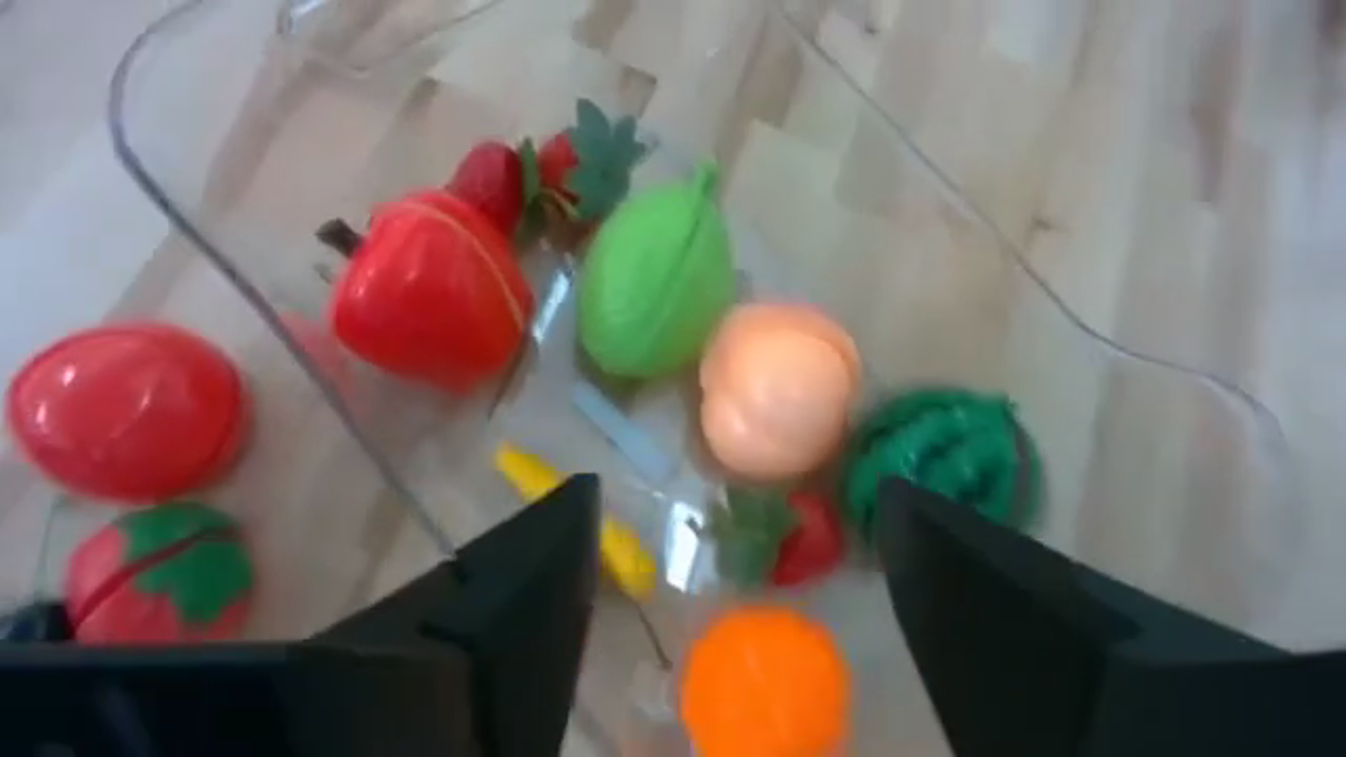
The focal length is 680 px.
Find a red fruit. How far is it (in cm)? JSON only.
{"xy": [810, 554], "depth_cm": 21.5}
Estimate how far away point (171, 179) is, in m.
0.245
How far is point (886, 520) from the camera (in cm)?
10.1
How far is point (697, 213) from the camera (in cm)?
23.1
